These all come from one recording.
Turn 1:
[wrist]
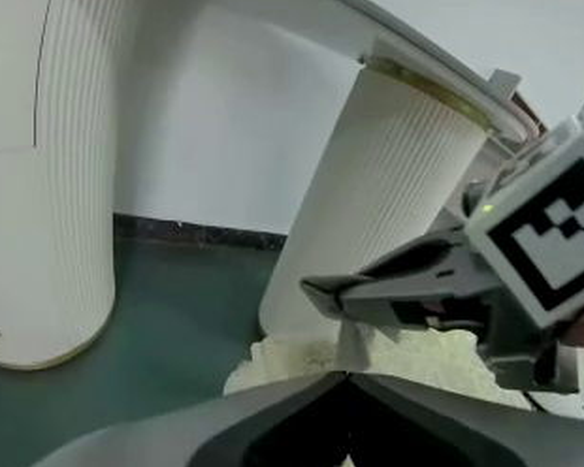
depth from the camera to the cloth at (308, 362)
Depth: 0.265 meters.
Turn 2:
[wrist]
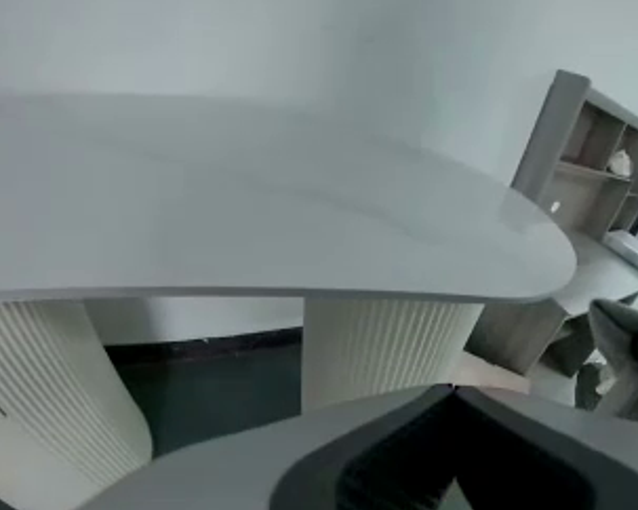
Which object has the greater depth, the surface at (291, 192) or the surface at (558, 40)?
I think the surface at (558, 40).
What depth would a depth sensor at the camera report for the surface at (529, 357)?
Around 0.918 meters.
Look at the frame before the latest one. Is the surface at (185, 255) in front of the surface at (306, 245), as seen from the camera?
no
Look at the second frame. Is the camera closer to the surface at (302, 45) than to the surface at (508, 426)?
no
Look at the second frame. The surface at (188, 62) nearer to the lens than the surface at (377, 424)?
no
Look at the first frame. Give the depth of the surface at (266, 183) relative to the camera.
The surface at (266, 183) sits about 0.963 meters away.
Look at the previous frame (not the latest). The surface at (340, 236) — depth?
0.549 meters.
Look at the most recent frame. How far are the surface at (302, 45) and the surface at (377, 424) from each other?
Close to 0.710 meters.
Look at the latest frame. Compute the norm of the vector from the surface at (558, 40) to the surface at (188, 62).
Just about 0.972 meters.
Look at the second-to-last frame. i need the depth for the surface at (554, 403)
I'd say 0.640 meters.
